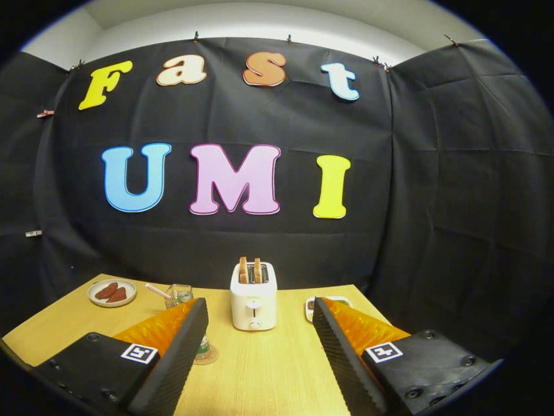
[request] For this image, determine the depth of the toaster seen at (253, 296).
[reply] 47.9cm
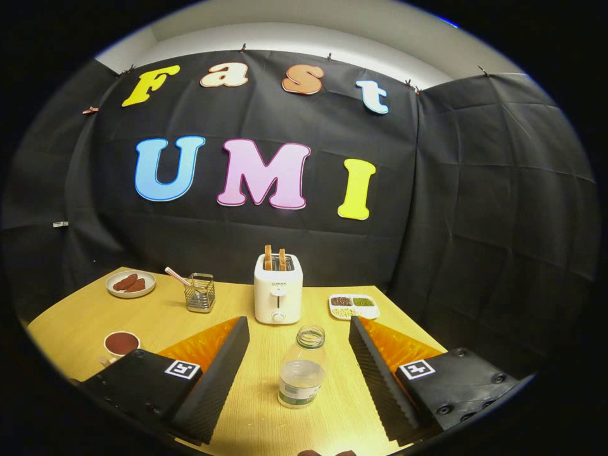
[request] For this image, determine the depth of pixel (276, 174).
[reply] 78.5cm
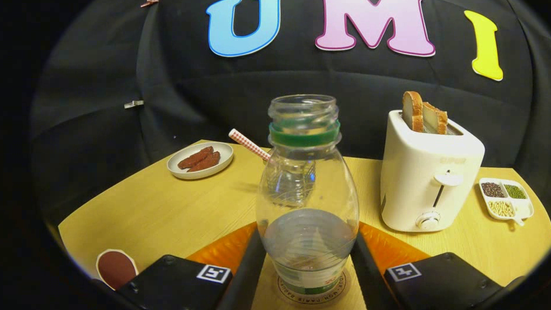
[request] For this image, determine the depth of the white toaster seen at (427, 175).
[reply] 16.7cm
